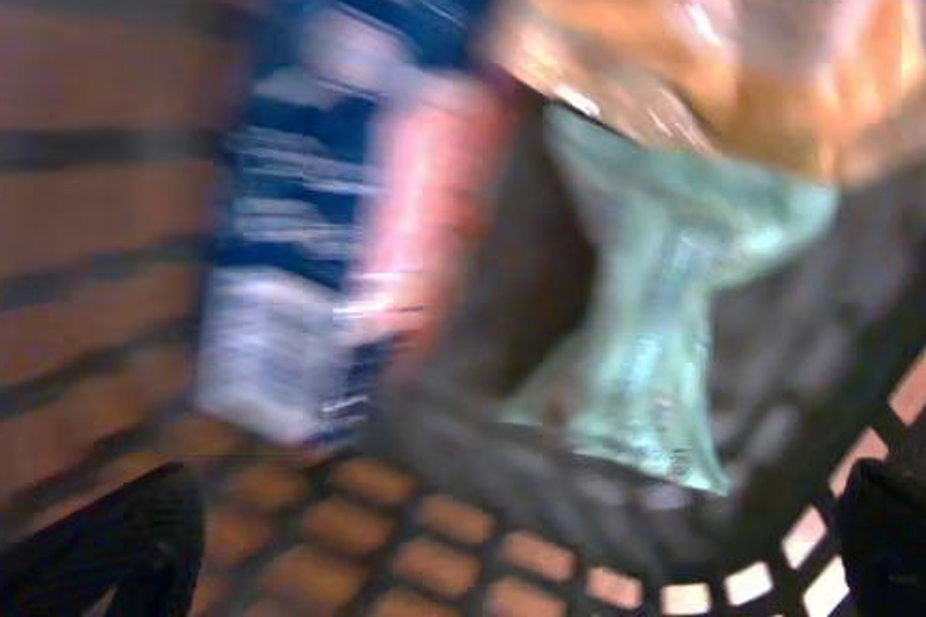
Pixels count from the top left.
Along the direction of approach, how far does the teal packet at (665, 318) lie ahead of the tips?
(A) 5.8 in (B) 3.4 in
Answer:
B
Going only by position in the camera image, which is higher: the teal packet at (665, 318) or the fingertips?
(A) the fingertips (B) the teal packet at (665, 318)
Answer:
B
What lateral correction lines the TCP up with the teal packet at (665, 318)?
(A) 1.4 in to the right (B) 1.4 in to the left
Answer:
A
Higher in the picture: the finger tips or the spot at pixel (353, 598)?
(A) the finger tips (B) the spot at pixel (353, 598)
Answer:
A
